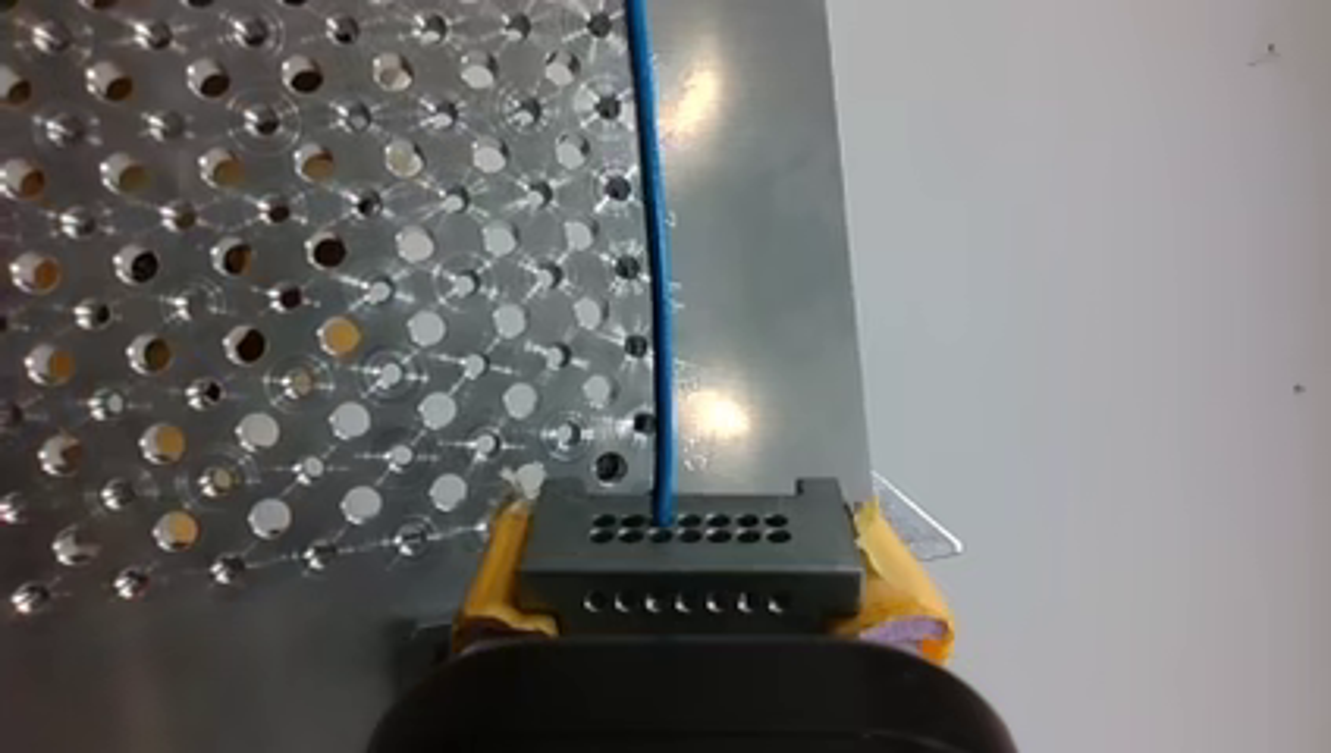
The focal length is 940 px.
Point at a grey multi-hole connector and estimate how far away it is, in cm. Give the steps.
Position in the image: (751, 572)
Edges: (525, 556), (858, 556)
Apparent size = 858 - 525 = 333 px
Physical size ≈ 3.9 cm
Distance = focal length · physical size / apparent size = 940 · 3.9 / 333 = 11.0 cm
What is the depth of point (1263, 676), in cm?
31.9
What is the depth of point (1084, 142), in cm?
29.4
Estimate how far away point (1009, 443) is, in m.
0.288
